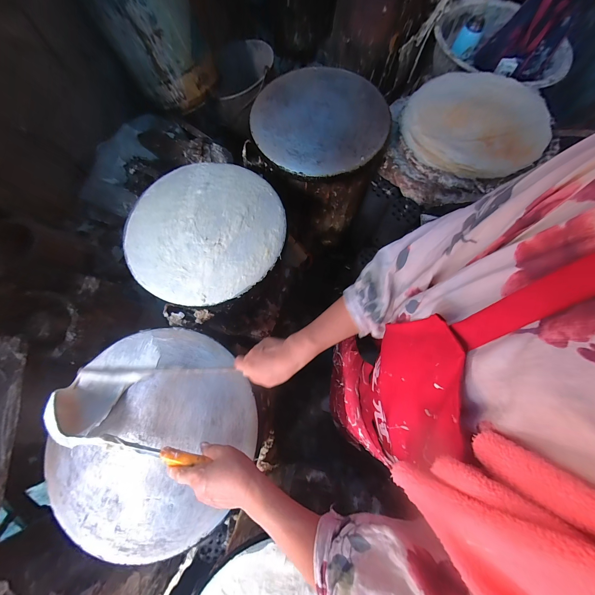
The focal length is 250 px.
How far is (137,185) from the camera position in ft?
2.583

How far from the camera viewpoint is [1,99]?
26.35 inches

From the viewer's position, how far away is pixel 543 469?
0.477ft

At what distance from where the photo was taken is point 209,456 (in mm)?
387

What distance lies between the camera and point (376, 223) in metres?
0.902

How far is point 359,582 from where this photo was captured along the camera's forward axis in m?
0.251

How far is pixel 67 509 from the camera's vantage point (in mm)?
430

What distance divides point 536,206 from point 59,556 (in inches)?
36.86

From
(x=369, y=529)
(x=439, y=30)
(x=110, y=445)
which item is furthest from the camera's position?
(x=439, y=30)

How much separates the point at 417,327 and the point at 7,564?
2.595 feet

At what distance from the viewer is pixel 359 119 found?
66.8cm

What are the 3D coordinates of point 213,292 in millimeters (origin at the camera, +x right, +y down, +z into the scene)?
(-183, -10, 551)

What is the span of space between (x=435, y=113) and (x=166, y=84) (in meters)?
0.817

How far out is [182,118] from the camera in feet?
2.888

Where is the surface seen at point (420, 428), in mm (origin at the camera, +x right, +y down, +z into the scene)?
(131, 140, 269)

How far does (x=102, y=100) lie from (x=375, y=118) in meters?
0.851

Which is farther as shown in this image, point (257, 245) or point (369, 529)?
point (257, 245)

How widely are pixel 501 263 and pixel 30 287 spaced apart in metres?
0.915

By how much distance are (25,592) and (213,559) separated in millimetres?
563

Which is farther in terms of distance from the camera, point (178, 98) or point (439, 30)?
point (439, 30)

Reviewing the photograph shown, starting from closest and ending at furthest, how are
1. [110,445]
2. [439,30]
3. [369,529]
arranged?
[369,529]
[110,445]
[439,30]

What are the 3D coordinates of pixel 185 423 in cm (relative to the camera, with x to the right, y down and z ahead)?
(-20.6, 23.3, 46.5)
